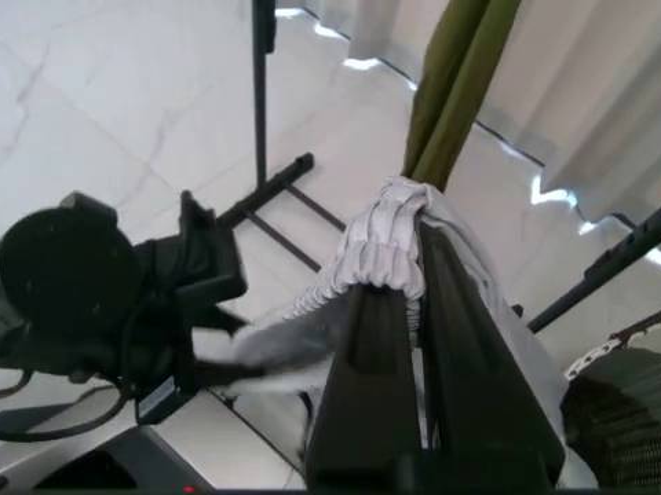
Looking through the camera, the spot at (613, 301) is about 1.182 metres away.
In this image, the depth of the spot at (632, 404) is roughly 0.867 metres.
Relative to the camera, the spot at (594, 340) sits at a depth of 1.113 metres.
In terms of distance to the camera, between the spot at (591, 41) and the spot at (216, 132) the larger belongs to the spot at (216, 132).
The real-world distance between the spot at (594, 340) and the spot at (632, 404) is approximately 0.269 metres.
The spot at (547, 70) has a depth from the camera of 1.224 metres.
